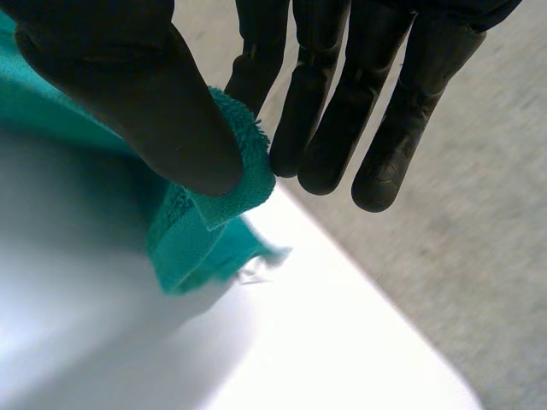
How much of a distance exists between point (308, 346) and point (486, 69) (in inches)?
19.28

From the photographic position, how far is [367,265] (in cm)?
62.3

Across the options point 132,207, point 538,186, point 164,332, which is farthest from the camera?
point 538,186

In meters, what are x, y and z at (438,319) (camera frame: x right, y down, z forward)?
(0.293, 0.205, 0.584)

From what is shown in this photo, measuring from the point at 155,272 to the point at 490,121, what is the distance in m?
0.53

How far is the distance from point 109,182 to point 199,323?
162 mm

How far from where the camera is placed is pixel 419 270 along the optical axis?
1.930 feet

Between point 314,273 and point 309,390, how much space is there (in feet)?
0.64

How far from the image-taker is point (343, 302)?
471 millimetres

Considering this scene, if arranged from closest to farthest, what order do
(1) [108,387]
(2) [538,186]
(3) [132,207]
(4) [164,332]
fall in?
(1) [108,387]
(4) [164,332]
(3) [132,207]
(2) [538,186]

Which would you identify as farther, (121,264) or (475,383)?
(475,383)

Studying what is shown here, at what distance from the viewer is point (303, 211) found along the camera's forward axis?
0.65m

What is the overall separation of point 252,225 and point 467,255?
368 mm

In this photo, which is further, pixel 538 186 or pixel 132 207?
pixel 538 186

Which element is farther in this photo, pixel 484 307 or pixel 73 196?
pixel 484 307

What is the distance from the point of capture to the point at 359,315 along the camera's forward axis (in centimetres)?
47.5

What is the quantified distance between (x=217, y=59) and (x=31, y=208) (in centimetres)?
55.3

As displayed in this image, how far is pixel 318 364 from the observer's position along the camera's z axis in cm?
33.2

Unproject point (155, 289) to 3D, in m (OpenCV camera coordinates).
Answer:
(-0.091, 0.070, 0.267)

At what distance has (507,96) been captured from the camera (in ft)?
1.67

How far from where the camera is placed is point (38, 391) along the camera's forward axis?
6.66 inches

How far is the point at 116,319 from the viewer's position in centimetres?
22.7

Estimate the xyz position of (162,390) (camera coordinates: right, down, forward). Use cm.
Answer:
(-6.8, 11.9, 21.1)
